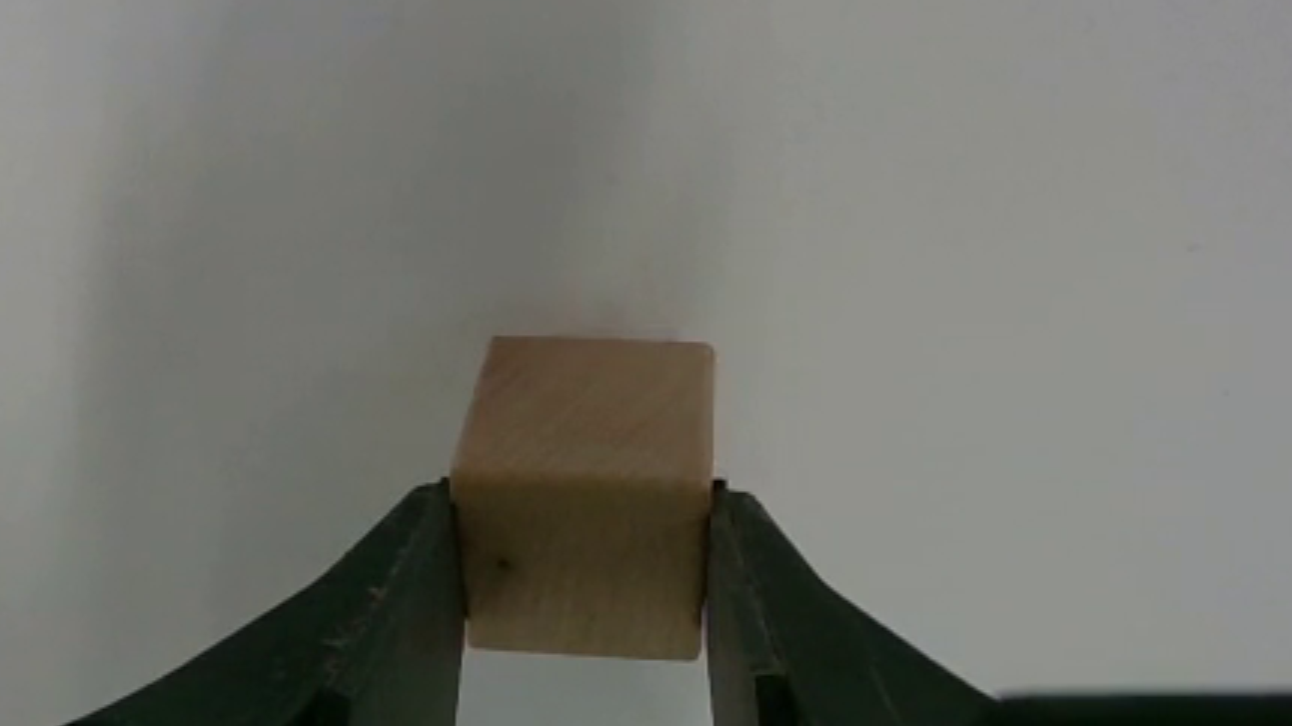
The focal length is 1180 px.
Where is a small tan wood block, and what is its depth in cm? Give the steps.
Location: (586, 454)
Edge pixels: (573, 652), (587, 340)
Apparent span = √((587 - 573)² + (652 - 340)²) = 312 px
Physical span ≈ 4.1 cm
Depth = focal length · physical span / apparent span = 1180 · 4.1 / 312 = 15.5 cm
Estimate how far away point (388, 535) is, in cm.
12.7
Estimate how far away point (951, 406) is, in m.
0.18
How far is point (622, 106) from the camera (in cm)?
15.5
